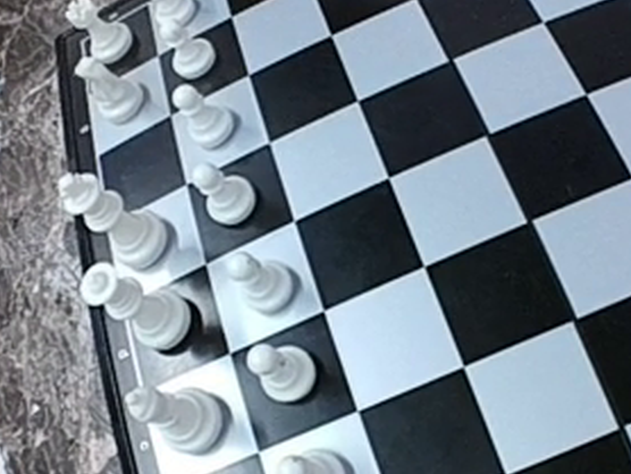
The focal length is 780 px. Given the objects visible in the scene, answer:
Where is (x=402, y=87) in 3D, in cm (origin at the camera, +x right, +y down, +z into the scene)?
(2.7, -4.8, 24.5)

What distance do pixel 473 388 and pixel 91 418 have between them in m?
0.136

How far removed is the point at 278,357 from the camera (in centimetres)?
20.2

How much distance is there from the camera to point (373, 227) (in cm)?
22.9

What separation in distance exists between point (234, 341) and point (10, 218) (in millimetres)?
138

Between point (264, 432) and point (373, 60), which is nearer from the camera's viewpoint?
point (264, 432)

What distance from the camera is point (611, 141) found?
21.3 centimetres

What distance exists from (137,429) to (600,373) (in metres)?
0.138

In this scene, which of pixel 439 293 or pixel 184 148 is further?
pixel 184 148

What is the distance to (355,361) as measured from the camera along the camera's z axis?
21.4cm

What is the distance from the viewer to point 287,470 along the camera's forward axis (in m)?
0.186

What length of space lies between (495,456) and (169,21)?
199 mm

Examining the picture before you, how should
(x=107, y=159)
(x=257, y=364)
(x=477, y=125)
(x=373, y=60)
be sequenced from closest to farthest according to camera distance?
(x=257, y=364), (x=477, y=125), (x=373, y=60), (x=107, y=159)

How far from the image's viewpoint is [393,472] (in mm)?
198

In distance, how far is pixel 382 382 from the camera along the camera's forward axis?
209 mm

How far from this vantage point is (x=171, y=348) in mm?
238

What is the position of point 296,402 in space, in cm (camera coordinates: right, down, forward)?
(-0.6, 4.6, 21.6)

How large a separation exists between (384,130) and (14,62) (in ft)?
0.677

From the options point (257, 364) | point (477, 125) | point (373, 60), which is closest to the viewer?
point (257, 364)

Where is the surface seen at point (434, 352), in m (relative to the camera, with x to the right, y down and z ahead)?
(0.032, 0.031, 0.207)

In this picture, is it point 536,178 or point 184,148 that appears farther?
point 184,148

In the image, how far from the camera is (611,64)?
22.3 cm

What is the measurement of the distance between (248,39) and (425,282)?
0.388ft
